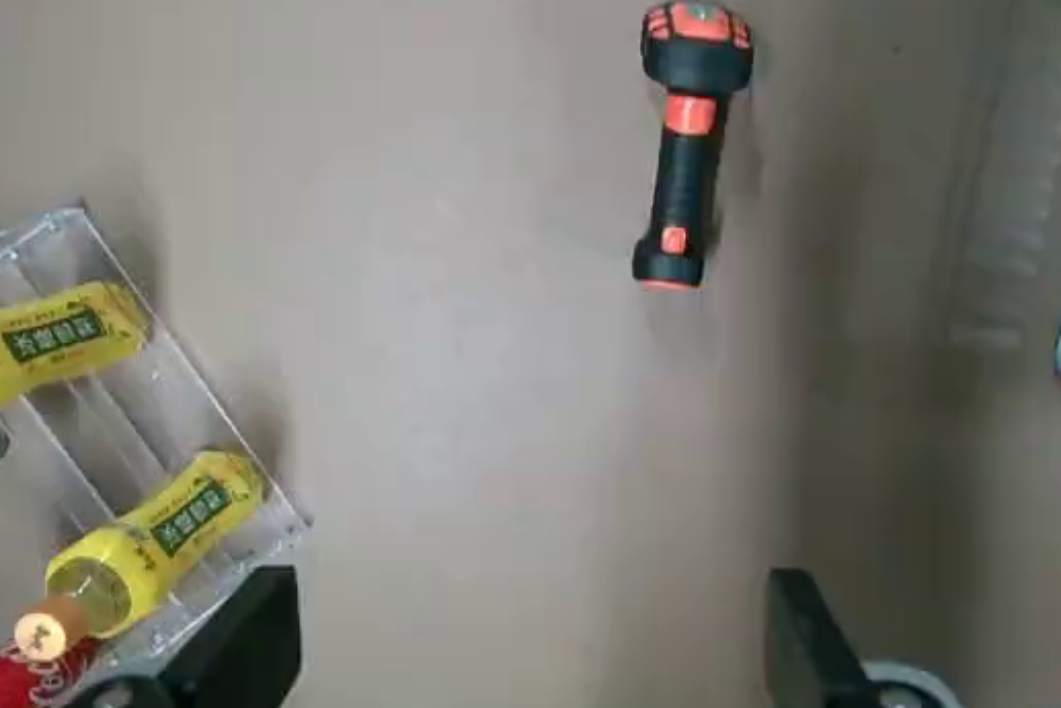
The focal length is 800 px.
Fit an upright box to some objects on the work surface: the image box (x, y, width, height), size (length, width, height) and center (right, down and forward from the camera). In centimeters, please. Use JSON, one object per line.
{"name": "black and orange flashlight", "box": [632, 0, 121, 289], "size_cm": [18.9, 7.1, 5.9], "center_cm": [10.9, -14.2, 54.2]}

